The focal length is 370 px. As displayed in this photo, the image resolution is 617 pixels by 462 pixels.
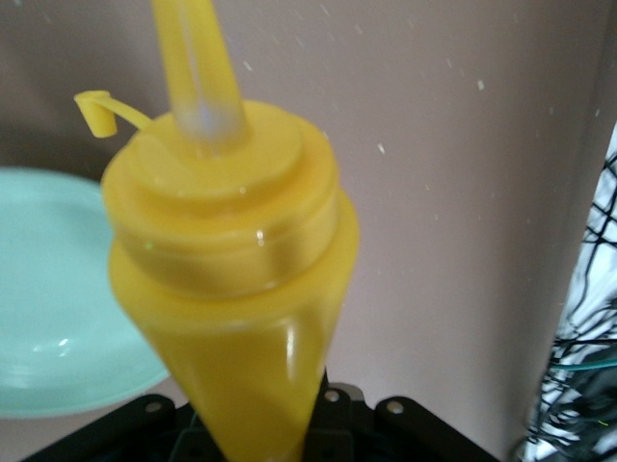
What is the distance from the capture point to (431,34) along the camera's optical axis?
24.3 centimetres

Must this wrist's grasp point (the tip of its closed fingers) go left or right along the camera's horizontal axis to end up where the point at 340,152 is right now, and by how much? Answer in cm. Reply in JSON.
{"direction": "right", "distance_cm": 3.2}

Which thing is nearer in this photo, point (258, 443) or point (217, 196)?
point (258, 443)

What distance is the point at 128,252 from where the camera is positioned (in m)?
0.129

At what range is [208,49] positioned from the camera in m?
0.200

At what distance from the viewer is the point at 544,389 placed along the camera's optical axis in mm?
651

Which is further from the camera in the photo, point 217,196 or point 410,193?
point 410,193

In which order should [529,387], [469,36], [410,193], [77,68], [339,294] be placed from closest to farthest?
[339,294], [77,68], [469,36], [410,193], [529,387]

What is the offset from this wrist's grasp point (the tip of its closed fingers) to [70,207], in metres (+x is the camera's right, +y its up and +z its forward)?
(-0.132, 0.075, 0.057)

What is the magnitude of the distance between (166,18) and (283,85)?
73 mm

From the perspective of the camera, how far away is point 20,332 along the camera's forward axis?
256 mm

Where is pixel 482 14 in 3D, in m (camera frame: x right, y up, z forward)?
(0.115, 0.146, 0.248)

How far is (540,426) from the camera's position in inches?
27.69

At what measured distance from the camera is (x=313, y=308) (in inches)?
5.34

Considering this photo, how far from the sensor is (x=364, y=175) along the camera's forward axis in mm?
286

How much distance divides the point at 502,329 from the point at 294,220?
448 mm

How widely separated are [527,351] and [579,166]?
311 millimetres

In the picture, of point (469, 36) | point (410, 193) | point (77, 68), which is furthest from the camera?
point (410, 193)

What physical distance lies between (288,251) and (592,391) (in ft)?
2.509

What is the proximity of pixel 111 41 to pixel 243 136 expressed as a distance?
98 millimetres

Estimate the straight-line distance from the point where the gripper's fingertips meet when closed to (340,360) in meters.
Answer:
0.256

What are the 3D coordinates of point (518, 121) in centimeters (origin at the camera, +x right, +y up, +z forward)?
(17.2, 9.2, 30.7)

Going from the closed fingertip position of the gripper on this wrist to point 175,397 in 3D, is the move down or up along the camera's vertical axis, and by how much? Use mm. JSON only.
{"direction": "down", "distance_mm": 97}

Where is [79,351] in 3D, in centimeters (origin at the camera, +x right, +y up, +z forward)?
(-17.5, -9.0, 27.9)

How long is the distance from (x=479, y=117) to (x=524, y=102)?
4.3 cm

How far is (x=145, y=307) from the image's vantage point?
120 millimetres

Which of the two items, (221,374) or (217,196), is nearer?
(221,374)
